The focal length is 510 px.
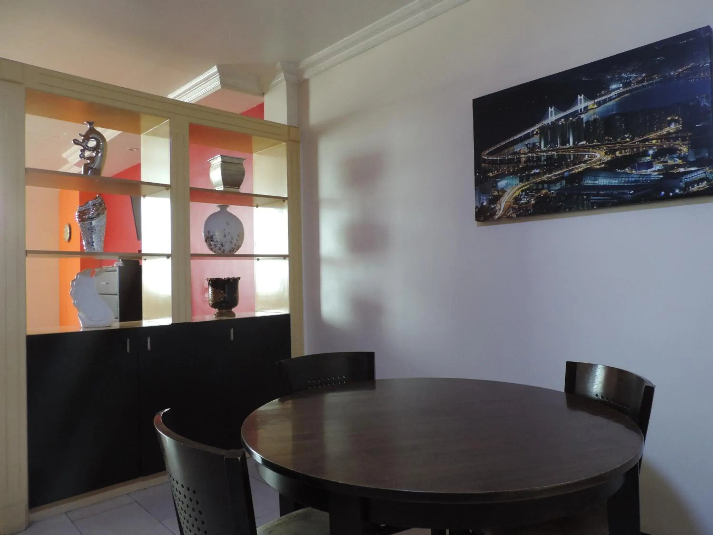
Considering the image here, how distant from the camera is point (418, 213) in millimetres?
2924

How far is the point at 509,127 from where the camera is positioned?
2.48 meters

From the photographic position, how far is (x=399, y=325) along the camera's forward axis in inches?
119

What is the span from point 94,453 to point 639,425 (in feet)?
8.10

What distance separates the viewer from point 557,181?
229 cm

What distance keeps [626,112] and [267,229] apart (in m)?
2.44

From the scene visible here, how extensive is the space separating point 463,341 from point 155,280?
189cm

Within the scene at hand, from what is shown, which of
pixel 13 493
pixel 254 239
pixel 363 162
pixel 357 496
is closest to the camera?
pixel 357 496

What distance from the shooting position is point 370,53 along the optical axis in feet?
10.5

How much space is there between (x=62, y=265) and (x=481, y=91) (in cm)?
693

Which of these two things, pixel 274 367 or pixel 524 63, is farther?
pixel 274 367

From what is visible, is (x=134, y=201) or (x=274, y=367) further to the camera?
(x=134, y=201)

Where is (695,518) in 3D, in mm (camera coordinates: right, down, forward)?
(1299, 963, 1947)

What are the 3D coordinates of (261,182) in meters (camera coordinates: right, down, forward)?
(-0.72, -0.64, 3.81)

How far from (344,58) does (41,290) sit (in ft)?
19.6

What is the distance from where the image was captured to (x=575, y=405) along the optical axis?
143 centimetres

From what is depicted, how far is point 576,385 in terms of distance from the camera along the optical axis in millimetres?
1720

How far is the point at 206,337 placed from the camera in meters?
3.01

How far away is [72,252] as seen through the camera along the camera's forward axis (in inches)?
103

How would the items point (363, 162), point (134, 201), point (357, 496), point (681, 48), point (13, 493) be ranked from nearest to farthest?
point (357, 496), point (681, 48), point (13, 493), point (363, 162), point (134, 201)

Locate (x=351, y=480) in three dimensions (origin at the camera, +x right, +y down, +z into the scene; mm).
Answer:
(-9, 396, 945)

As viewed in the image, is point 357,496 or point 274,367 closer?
point 357,496

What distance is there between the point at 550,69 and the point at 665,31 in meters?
0.48
